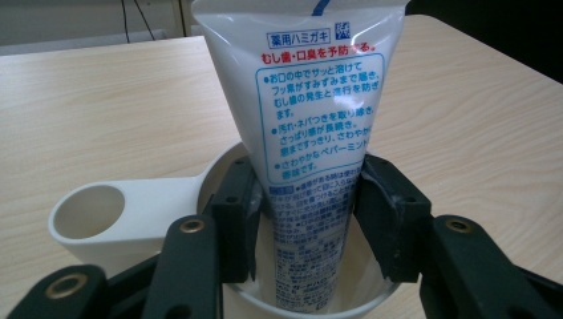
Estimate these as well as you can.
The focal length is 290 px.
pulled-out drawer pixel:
no pulled-out drawer in view
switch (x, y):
switch not found
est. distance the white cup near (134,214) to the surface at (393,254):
7.6 cm
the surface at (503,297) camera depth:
4.9 cm
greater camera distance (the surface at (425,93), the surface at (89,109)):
the surface at (425,93)
